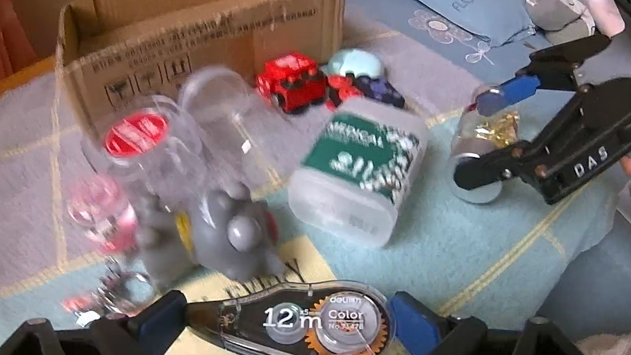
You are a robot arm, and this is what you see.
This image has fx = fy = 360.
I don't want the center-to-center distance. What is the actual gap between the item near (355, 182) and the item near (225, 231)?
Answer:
17 mm.
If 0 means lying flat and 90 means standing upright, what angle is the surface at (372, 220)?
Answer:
88 degrees.
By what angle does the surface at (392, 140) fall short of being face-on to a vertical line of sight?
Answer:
4 degrees.
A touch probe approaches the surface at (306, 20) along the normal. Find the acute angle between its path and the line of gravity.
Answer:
87 degrees.
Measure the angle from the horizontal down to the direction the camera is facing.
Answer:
46 degrees.
